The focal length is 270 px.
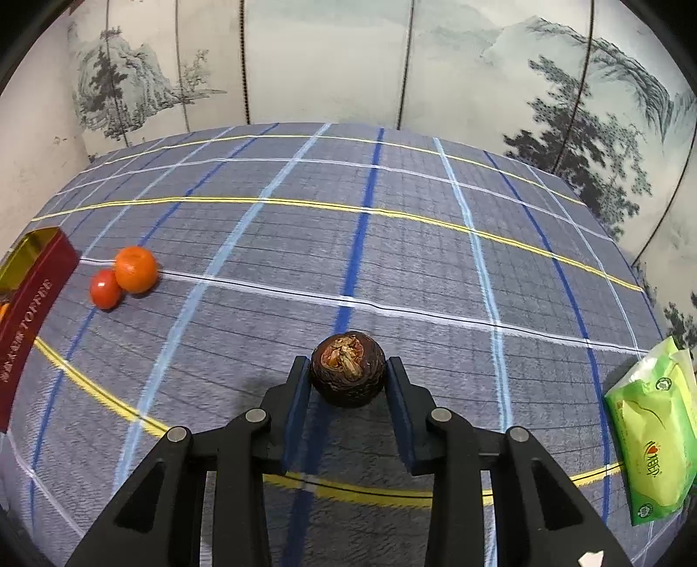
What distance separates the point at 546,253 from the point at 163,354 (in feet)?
1.146

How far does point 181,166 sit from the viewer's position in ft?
1.049

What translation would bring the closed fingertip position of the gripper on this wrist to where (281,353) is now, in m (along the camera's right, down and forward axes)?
(-0.038, -0.004, 0.017)

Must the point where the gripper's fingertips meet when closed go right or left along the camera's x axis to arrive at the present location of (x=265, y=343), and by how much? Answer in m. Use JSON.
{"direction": "left", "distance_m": 0.048}

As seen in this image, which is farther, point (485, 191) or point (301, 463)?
point (485, 191)

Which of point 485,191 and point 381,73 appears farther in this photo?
point 381,73

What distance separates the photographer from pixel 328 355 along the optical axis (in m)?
0.109

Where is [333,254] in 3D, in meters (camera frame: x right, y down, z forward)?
(-0.010, -0.031, 0.199)

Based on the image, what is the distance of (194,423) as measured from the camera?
11.5cm

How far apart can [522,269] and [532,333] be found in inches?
2.80

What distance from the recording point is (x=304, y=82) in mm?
610

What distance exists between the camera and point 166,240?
207 millimetres

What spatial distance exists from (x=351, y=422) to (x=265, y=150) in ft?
1.232

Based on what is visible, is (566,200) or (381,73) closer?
(566,200)

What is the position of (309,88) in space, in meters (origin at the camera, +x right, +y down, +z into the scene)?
(-0.113, -0.625, 0.624)

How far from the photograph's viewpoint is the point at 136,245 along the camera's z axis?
0.666 feet

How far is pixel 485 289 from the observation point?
0.606 feet

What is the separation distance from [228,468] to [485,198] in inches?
13.60

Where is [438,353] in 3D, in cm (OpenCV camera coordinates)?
(5.5, 3.4, 15.0)

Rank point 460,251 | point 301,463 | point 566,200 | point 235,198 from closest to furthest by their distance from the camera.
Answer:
point 301,463 < point 460,251 < point 235,198 < point 566,200

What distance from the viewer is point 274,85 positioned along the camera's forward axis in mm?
620

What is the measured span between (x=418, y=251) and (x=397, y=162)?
18.7 cm

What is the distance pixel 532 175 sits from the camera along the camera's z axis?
0.379 m

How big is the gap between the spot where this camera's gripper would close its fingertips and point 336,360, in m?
0.026

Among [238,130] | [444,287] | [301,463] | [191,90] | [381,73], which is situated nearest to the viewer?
[301,463]

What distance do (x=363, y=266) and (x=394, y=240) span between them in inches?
1.61

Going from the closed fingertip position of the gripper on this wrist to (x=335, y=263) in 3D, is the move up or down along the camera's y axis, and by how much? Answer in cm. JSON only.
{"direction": "up", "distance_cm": 6.0}
